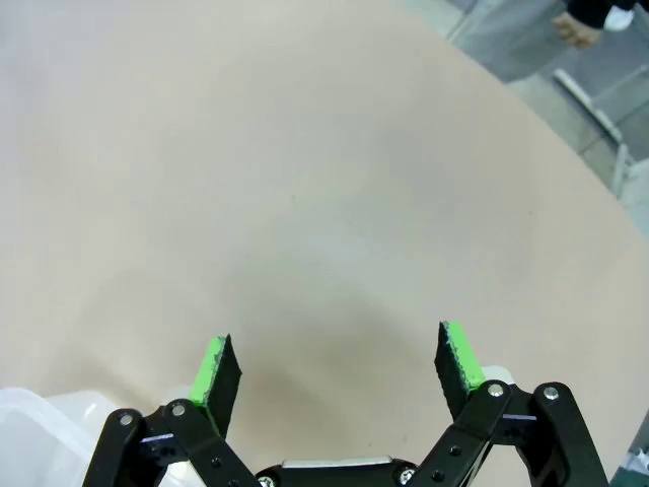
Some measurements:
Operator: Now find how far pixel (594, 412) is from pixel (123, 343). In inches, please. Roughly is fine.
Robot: 17 in
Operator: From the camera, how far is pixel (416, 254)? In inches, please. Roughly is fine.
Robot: 10 in
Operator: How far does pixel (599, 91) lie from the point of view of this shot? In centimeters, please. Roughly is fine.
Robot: 125 cm
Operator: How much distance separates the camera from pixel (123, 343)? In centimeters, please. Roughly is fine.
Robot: 23 cm
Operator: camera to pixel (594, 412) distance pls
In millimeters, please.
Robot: 271 mm
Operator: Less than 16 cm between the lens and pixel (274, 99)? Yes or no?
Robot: No
